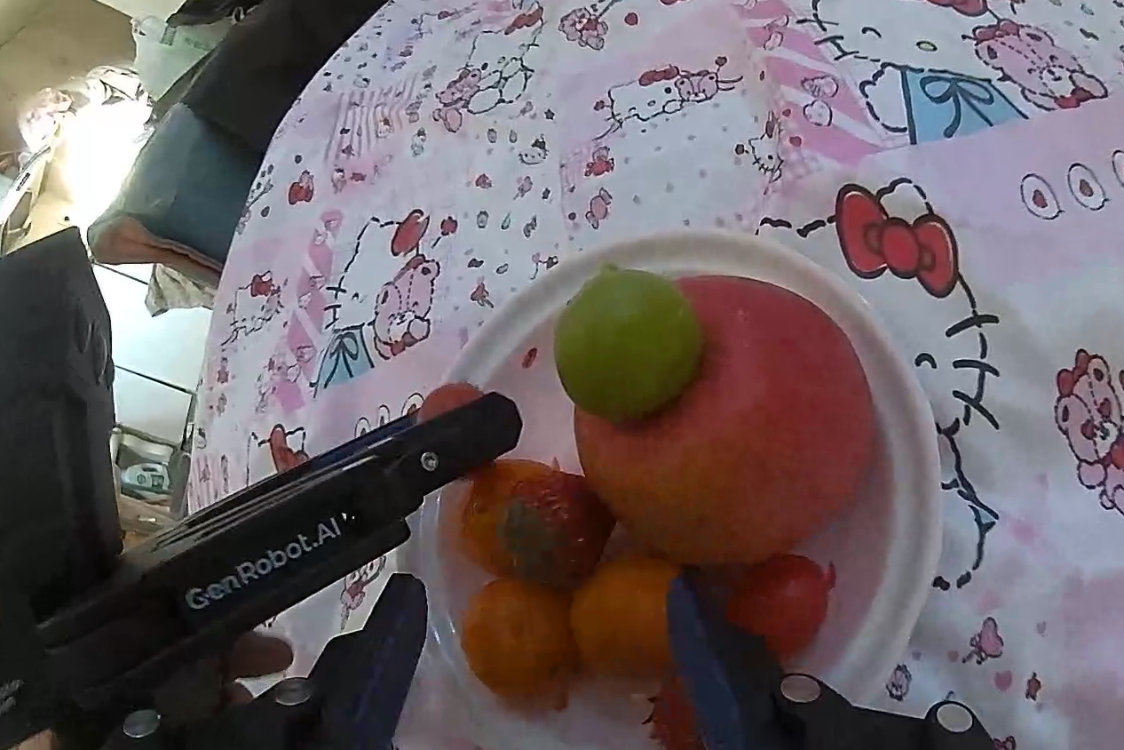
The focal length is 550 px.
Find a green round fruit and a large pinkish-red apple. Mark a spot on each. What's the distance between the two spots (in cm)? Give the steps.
Green round fruit: at (627, 345), depth ≈ 10.7 cm
Large pinkish-red apple: at (747, 431), depth ≈ 11.0 cm
Difference across the image ≈ 3.1 cm
Depth difference = 11.0 - 10.7 = 0.3 cm
Distance = √(difference across the image² + depth difference²) = √(3.1² + 0.3²) = 3.1 cm
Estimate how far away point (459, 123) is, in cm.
32.0
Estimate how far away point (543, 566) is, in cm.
15.6
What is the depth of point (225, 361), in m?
0.376
